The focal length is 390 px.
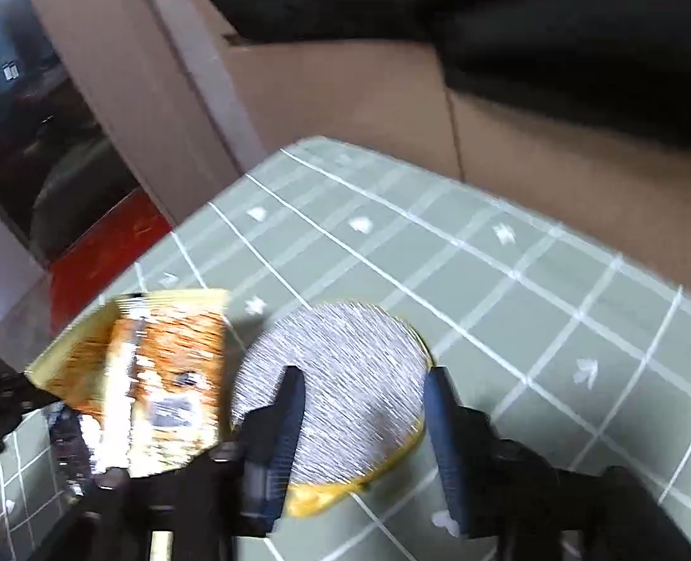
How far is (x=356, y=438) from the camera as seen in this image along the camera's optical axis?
17.3 cm

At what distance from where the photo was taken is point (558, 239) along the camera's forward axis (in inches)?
8.79

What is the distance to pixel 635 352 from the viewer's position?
0.159m

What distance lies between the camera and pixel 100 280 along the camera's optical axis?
53.20 inches

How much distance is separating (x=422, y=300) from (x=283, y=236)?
13.6 cm

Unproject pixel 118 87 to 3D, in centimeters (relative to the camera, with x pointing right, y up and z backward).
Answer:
(-38.7, 32.4, -51.5)

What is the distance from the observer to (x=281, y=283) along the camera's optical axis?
10.73 inches

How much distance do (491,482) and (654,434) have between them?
0.441 feet

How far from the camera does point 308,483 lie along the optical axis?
164 mm

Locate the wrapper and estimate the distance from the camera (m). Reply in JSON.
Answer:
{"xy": [156, 380], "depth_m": 0.194}

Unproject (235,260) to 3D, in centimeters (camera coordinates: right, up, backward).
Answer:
(-8.9, 1.6, -30.7)

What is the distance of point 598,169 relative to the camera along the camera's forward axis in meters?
0.186

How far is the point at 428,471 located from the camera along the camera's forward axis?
16.1 centimetres

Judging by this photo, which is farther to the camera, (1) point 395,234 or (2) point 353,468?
(1) point 395,234

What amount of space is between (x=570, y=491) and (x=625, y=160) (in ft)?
0.607

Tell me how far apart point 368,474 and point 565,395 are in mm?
102

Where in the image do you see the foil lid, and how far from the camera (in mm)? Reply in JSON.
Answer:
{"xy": [333, 393], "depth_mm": 192}

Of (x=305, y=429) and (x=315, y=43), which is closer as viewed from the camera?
(x=305, y=429)

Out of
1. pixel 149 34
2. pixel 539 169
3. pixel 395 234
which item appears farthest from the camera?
pixel 149 34
